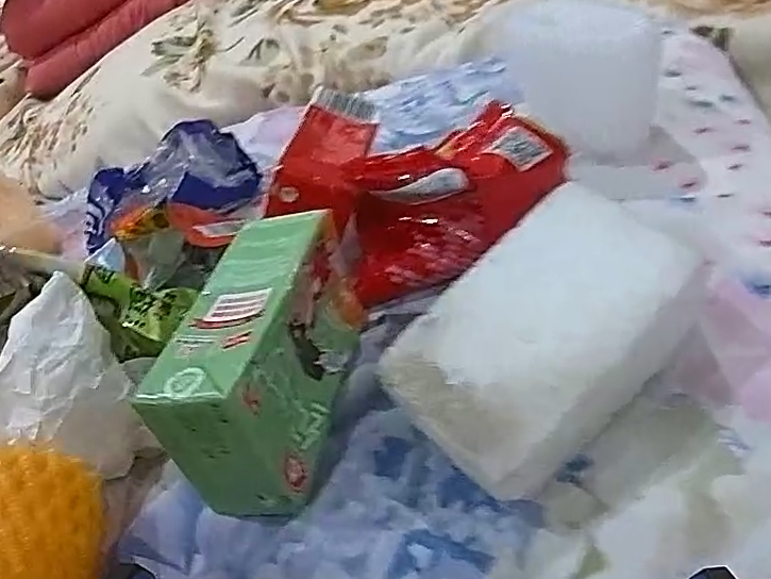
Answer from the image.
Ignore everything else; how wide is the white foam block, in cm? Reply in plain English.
Best guess: 5.2cm.

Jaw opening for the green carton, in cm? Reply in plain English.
About 4.9cm, judging by the image.

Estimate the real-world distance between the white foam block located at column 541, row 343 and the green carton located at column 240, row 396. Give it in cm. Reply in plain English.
I get 7.2cm.

